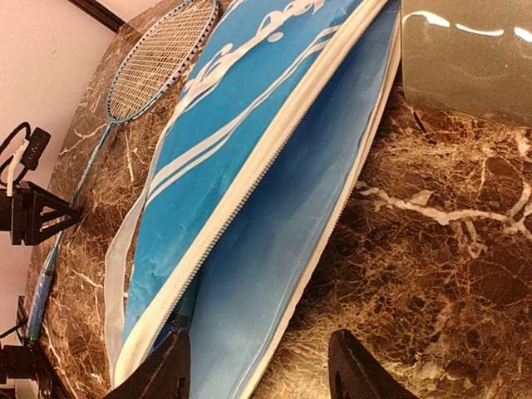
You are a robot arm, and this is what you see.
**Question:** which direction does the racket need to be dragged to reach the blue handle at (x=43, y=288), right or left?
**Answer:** left

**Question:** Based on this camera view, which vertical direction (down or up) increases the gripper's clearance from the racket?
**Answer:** down

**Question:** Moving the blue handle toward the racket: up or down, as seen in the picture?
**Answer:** up

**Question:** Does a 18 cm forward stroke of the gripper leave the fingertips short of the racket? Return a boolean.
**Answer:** true

